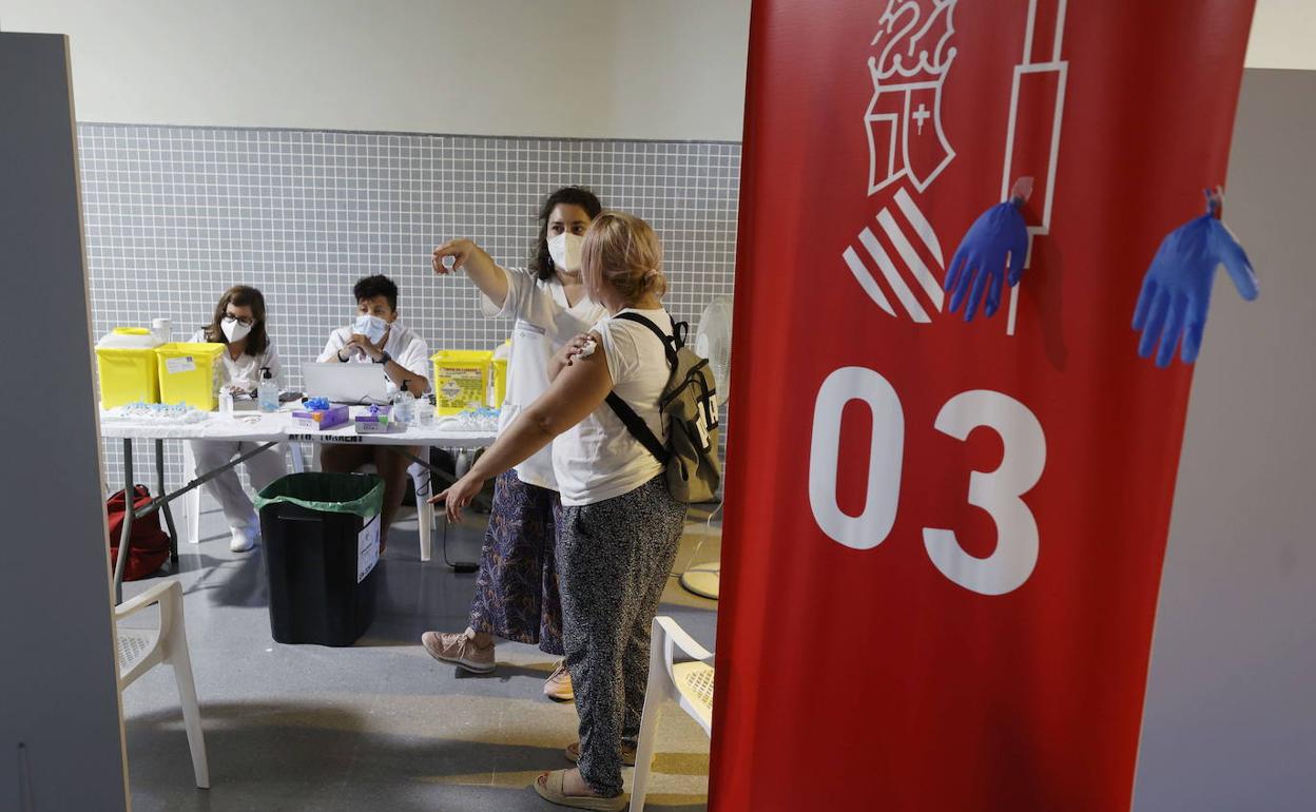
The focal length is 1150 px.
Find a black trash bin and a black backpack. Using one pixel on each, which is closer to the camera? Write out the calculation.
Black trash bin: at (322, 556), depth ≈ 382.9 cm
Black backpack: at (682, 418), depth ≈ 291.4 cm
Depths: 291.4 < 382.9
Answer: black backpack
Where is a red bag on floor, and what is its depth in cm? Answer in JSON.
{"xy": [141, 536], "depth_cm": 442.0}
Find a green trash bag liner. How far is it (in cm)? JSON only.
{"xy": [327, 493], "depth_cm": 409.6}
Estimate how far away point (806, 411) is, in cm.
207.1
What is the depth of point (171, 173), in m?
5.359
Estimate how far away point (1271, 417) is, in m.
1.928
